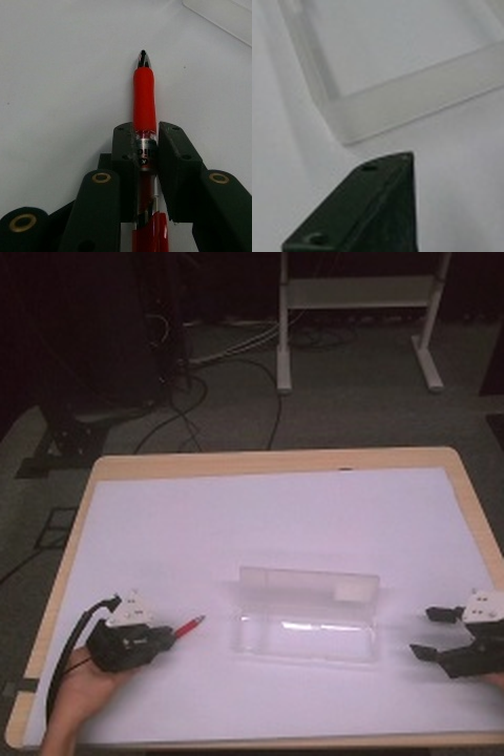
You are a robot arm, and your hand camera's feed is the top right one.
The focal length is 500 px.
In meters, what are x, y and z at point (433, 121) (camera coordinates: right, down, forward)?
(0.017, -0.001, 0.158)

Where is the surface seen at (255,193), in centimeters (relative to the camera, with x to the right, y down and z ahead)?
(-3.3, 1.9, 15.8)

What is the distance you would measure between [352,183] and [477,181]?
63mm

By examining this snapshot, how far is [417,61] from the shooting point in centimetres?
17.5

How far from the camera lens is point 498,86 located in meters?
0.159

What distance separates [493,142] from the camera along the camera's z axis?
14.7cm

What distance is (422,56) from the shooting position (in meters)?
0.176

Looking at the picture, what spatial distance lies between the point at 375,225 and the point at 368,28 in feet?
0.409

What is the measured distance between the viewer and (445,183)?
0.468 feet

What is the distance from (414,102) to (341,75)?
0.036m

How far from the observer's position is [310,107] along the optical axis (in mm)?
174

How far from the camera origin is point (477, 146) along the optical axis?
0.485 feet

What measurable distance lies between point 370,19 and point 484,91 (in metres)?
0.057

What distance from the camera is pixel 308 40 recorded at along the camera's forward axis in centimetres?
19.5

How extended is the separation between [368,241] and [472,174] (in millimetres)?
73

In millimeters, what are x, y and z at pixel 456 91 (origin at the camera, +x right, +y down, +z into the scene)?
(24, -11, 156)

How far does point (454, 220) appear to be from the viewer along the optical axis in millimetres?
135
